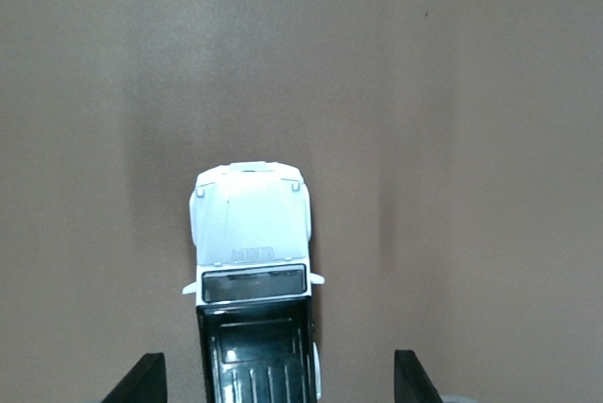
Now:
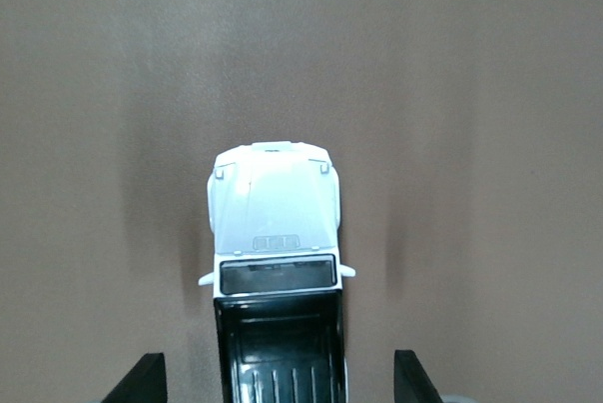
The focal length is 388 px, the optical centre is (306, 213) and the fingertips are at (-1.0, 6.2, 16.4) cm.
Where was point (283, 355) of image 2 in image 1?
[259, 355]
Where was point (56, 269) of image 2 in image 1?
[47, 280]
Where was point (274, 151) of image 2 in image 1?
[250, 171]
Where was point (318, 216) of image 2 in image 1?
[291, 230]
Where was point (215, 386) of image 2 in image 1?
[199, 385]
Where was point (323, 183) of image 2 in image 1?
[295, 200]
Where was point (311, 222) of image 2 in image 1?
[284, 235]
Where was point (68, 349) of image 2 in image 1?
[60, 354]
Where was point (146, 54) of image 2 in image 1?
[131, 80]
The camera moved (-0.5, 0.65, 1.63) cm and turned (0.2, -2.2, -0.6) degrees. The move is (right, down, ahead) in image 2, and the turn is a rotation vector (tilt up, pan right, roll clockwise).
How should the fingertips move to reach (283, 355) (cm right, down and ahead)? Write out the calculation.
In image 1: (259, 355)
Lens distortion: small
With the camera's turn undone = (259, 355) rotated by (-0.2, 2.2, 0.6) degrees = (273, 356)
Shift in x = 273 - 283 = -10 px
Pixels from centre = 273 - 306 = -33 px
Depth = (focal length × move right - pixels from centre × move ahead) / shift = (388 × (-0.5) - (-33) × 1.63) / (-10) = (-194 - (-53.79)) / (-10) = -140.21 / (-10) = 14.0 cm
Right of the camera = (x - centre x) × depth / focal length = (283 - 306) × 14.0 / 388 = -0.8 cm
Down from the camera = (y - centre y) × depth / focal length = (355 - 213) × 14.0 / 388 = 5.1 cm
Offset = (right, down, depth) - fingertips = (-0.8, 5.1, 14.0) - (-1.0, 6.2, 16.4) = (0.2, -1.1, -2.4) cm
Would the fingertips close on that exact spot? maybe
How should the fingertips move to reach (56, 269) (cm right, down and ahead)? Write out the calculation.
In image 1: (47, 280)
Lens distortion: small
With the camera's turn undone = (47, 280) rotated by (-0.2, 2.2, 0.6) degrees = (67, 277)
Shift in x = 67 - 56 = 11 px
Pixels from centre = 67 - 306 = -239 px
Depth = (focal length × move right - pixels from centre × move ahead) / shift = (388 × (-0.5) - (-239) × 1.63) / 11 = (-194 - (-389.57)) / 11 = 195.57 / 11 = 17.8 cm
Right of the camera = (x - centre x) × depth / focal length = (56 - 306) × 17.8 / 388 = -11.5 cm
Down from the camera = (y - centre y) × depth / focal length = (269 - 213) × 17.8 / 388 = 2.6 cm
Offset = (right, down, depth) - fingertips = (-11.5, 2.6, 17.8) - (-1.0, 6.2, 16.4) = (-10.5, -3.6, 1.4) cm
Would the fingertips close on that exact spot? no
